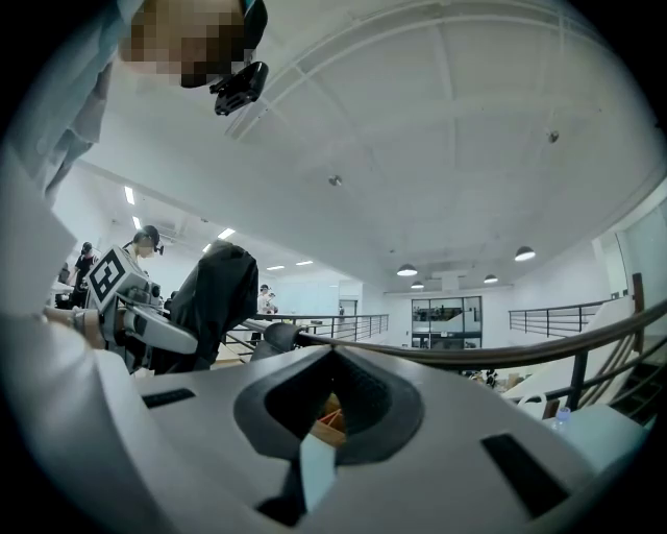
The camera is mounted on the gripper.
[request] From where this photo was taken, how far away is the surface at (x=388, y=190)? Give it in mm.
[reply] 3024mm
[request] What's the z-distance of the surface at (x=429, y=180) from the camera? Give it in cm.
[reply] 261.8cm
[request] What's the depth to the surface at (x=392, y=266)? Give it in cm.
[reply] 647.1cm
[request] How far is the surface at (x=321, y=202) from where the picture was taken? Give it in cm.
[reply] 331.1cm
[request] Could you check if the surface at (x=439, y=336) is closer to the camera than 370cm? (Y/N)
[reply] N
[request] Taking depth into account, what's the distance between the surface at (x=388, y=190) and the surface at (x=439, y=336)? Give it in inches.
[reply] 268.2in
